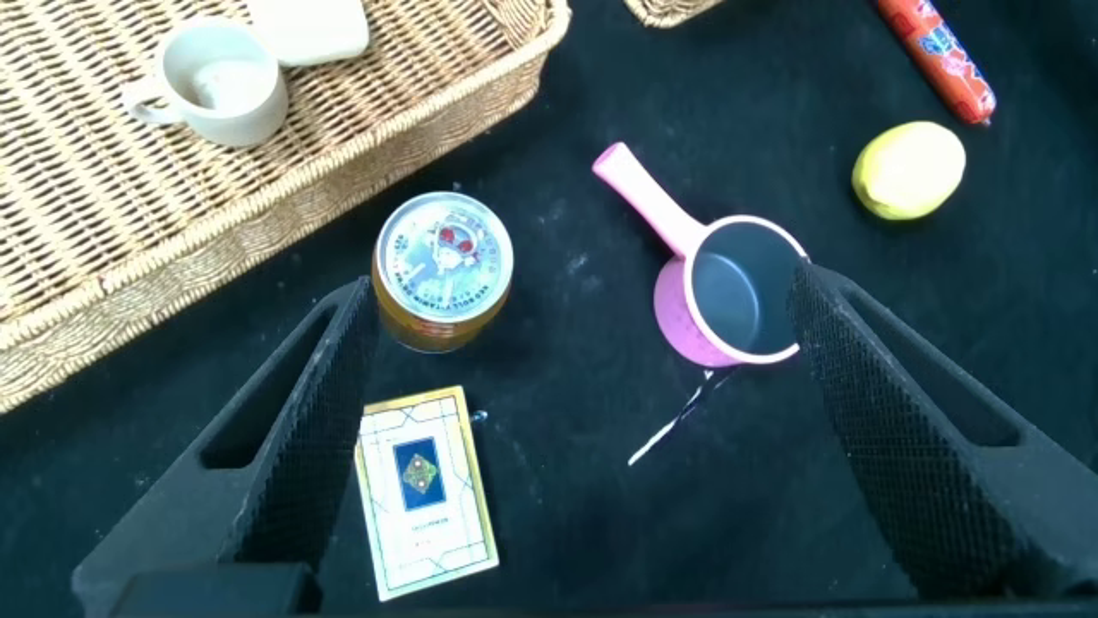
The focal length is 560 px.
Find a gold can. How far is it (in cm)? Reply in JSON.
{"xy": [443, 254], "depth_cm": 24.5}
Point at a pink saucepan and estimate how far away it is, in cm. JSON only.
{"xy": [726, 277], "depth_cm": 36.8}
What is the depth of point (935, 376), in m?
0.087
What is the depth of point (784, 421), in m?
0.363
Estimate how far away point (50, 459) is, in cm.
26.5
